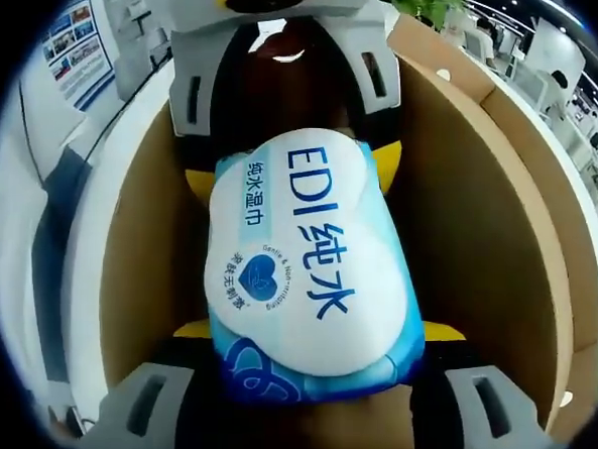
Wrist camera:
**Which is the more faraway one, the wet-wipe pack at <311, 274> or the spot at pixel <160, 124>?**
the spot at pixel <160, 124>

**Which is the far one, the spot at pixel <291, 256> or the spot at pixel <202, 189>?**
the spot at pixel <202, 189>

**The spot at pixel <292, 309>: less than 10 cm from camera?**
yes

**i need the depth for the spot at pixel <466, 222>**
7.6 cm

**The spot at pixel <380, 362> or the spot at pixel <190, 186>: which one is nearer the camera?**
the spot at pixel <380, 362>

